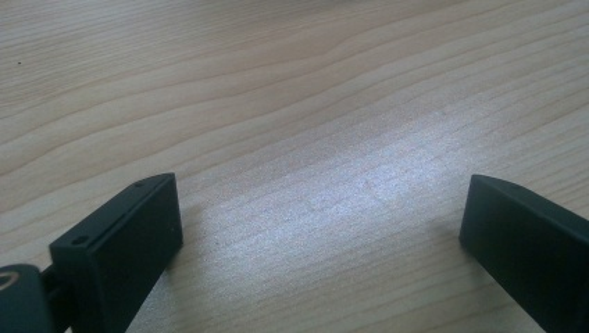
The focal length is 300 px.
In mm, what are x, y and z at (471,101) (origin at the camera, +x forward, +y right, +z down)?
(124, 73, -27)

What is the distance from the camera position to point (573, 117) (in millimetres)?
120

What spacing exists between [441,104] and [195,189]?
10.2cm

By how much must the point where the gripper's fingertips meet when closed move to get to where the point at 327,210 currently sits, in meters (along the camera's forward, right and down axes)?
(-0.010, 0.002, 0.008)

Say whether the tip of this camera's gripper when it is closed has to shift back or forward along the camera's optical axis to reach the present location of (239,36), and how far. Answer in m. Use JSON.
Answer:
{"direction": "forward", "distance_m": 0.028}

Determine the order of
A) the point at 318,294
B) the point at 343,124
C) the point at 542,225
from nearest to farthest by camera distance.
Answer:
the point at 542,225
the point at 318,294
the point at 343,124

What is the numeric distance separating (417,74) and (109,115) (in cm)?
13.0

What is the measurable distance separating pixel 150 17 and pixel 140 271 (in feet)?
0.433

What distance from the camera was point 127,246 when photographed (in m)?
0.063

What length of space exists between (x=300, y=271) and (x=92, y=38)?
0.471 feet

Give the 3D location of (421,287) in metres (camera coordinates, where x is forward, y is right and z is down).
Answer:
(0.092, 0.039, 0.037)

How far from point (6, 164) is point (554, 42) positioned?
0.237 m

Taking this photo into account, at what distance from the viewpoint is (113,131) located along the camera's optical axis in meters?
0.118

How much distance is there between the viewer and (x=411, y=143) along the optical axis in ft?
0.377

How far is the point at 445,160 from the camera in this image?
112 mm

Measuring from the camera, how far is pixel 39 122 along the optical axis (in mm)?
119

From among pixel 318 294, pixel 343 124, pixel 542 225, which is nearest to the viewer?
pixel 542 225

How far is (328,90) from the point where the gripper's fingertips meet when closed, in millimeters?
42

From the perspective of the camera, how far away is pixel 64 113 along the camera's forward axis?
4.79 inches

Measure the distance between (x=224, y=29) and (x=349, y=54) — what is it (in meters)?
0.061

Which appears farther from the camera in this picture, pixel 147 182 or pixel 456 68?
pixel 456 68

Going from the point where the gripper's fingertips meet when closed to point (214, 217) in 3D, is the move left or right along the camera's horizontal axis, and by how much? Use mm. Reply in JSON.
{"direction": "left", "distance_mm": 37}

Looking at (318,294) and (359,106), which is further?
(359,106)

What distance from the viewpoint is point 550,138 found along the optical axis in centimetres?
11.6

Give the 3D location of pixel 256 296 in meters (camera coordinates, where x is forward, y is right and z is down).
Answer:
(0.091, -0.012, 0.039)

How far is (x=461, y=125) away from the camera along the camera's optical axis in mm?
119

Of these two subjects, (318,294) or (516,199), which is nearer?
(516,199)
